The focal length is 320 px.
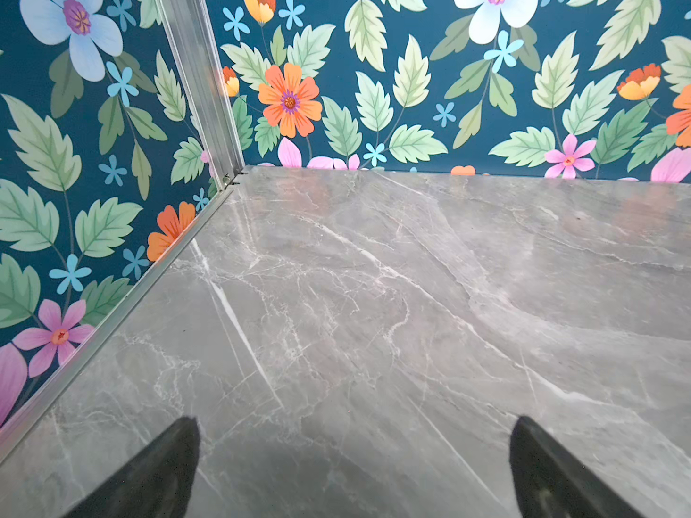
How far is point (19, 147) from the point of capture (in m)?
0.244

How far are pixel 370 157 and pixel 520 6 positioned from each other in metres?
0.228

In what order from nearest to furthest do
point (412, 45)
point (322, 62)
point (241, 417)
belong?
point (241, 417)
point (412, 45)
point (322, 62)

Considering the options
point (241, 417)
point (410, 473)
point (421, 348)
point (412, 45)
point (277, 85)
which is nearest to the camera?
point (410, 473)

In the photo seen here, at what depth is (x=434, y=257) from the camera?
295 millimetres

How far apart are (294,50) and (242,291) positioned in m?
0.292

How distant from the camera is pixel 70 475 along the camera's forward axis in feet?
0.602

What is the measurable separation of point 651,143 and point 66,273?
63.3 cm

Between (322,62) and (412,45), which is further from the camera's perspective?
(322,62)

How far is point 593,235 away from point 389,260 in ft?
0.684

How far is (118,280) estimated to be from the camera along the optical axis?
12.70 inches

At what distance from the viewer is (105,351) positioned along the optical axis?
9.76 inches

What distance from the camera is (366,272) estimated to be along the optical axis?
285 millimetres

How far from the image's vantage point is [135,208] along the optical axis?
338 mm

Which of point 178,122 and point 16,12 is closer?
point 16,12

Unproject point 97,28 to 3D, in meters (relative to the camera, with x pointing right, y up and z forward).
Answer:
(-0.221, 0.194, 0.290)

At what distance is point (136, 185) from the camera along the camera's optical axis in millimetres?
339

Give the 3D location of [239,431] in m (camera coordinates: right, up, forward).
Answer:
(-0.062, -0.095, 0.192)

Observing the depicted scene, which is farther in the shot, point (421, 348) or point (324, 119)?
point (324, 119)

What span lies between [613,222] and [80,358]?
0.495m

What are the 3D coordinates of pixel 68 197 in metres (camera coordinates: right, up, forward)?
(-0.234, 0.049, 0.279)

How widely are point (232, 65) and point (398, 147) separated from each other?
24.0 cm

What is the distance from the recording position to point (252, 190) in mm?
419
